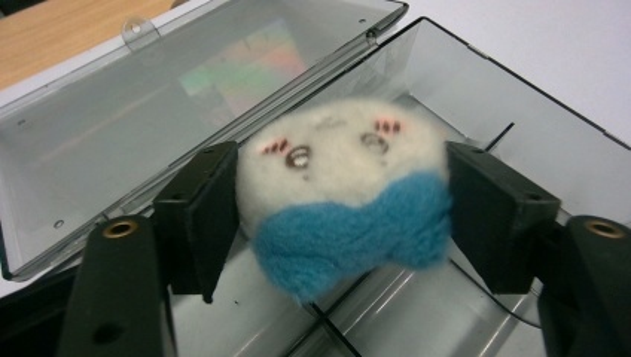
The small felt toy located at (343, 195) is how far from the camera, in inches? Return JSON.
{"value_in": 3.2}
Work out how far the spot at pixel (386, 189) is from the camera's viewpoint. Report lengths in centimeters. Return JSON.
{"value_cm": 8.0}
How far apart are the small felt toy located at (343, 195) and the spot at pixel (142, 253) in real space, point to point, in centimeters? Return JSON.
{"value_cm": 4.6}
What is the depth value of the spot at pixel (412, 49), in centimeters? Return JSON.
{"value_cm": 15.7}
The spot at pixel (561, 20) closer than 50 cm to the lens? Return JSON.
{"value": true}
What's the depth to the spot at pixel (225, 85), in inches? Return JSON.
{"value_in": 7.3}
